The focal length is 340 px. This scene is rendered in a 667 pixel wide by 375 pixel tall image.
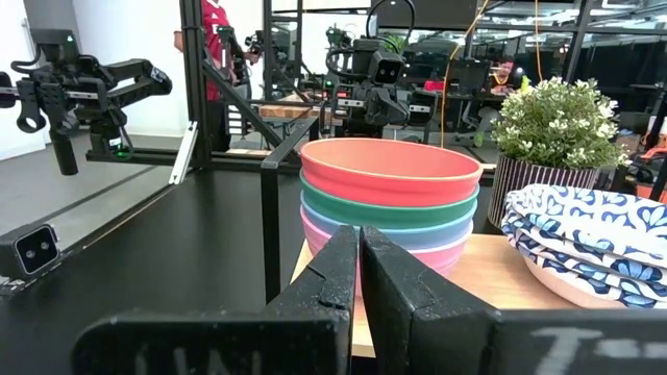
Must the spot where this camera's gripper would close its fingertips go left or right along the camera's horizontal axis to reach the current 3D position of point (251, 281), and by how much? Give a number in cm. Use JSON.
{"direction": "left", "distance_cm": 9.9}

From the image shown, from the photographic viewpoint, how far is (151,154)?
792 mm

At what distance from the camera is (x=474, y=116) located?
4.469 m

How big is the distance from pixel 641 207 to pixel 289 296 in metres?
0.431

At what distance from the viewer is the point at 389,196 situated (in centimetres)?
22.1

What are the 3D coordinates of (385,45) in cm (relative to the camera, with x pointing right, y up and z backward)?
(9.5, 24.5, -57.7)

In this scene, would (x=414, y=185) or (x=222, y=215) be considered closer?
(x=414, y=185)

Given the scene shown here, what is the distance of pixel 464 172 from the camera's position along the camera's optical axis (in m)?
0.283

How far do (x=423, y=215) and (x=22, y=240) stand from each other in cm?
40.7

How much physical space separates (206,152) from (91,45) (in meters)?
3.892

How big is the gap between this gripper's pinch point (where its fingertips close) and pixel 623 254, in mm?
224

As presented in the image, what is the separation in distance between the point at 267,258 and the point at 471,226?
15.7cm

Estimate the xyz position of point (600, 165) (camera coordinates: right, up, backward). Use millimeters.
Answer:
(359, 32, -444)

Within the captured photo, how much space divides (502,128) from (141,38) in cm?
406.4

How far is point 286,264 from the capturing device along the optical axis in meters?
0.417

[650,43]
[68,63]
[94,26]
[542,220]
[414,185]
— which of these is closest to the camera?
[414,185]

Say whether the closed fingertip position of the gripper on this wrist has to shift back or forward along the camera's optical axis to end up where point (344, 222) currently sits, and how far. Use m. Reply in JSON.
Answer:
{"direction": "forward", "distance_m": 0.124}

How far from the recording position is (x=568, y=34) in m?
4.179

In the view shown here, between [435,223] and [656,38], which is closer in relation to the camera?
[435,223]

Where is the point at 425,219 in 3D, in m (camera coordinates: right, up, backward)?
(0.065, -0.020, -0.229)

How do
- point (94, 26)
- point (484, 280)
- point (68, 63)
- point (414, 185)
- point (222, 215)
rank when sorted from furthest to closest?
point (94, 26) > point (68, 63) > point (222, 215) > point (484, 280) > point (414, 185)

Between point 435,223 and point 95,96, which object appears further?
point 95,96

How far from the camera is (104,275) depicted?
0.383 m

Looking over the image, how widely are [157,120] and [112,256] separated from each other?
12.328ft

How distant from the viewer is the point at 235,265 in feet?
1.349

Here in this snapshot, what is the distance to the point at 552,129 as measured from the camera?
0.439m

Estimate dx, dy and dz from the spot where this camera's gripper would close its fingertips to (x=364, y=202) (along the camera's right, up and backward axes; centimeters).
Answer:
(1.2, 1.0, -11.5)
